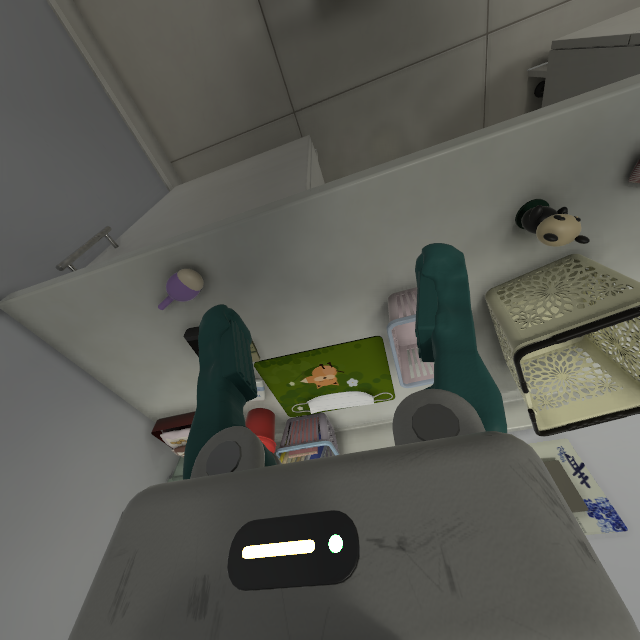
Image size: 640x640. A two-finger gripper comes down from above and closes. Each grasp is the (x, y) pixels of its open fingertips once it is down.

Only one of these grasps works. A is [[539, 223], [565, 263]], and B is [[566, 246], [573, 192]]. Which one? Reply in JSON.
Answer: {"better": "B", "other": "blocked"}

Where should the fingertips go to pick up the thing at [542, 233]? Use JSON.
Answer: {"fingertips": [[538, 206], [565, 248]]}

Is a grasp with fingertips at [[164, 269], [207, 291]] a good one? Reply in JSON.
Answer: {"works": true}

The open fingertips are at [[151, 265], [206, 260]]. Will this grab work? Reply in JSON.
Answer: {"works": false, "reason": "slips"}

